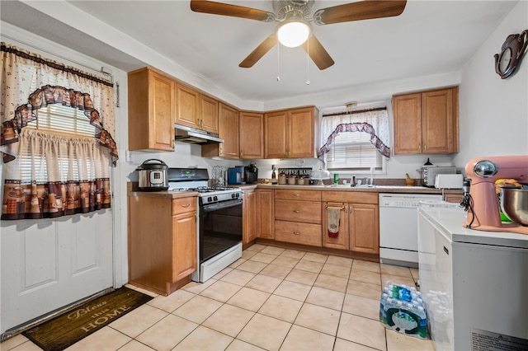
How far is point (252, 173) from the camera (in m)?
3.912
